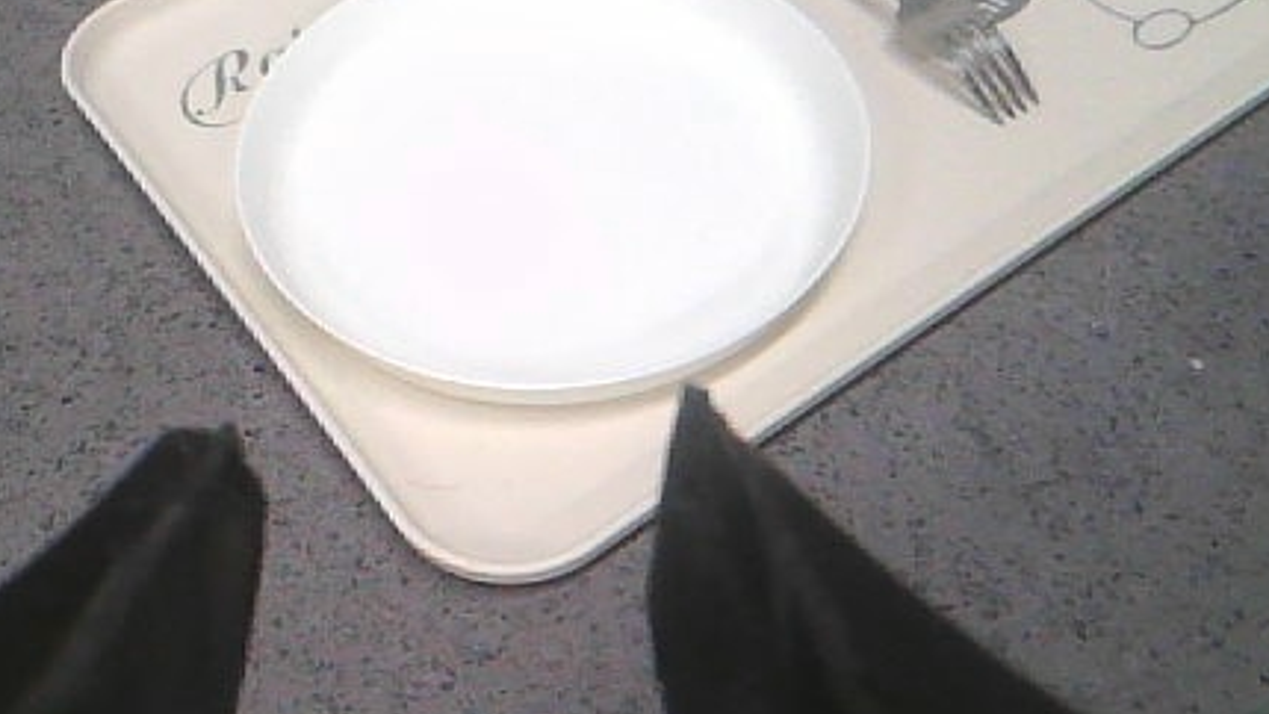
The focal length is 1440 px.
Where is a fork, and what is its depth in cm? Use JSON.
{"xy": [948, 30], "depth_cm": 46.1}
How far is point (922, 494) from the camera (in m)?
0.354
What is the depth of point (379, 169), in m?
0.440
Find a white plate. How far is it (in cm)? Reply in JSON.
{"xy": [550, 169], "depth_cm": 43.2}
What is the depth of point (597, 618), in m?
0.340
